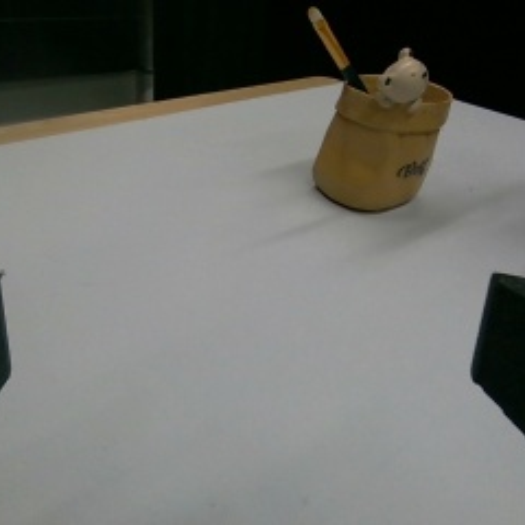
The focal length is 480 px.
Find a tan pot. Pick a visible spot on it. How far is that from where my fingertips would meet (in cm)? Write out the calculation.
Where the fingertips would meet: at (233, 294), depth ≈ 11.4 cm
Tan pot: at (375, 158), depth ≈ 31.5 cm
Ahead = object depth − fingertip depth = 31.5 − 11.4 = 20.1 cm
Right of the fingertips ≈ 11.1 cm
Down from the fingertips ≈ -7.7 cm
Straight-line distance = √(ahead² + right² + down²) = √(20.1² + 11.1² + (-7.7)²) = 24.2 cm
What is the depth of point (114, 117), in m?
0.54
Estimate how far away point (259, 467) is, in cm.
17.5
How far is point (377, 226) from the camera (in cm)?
32.7
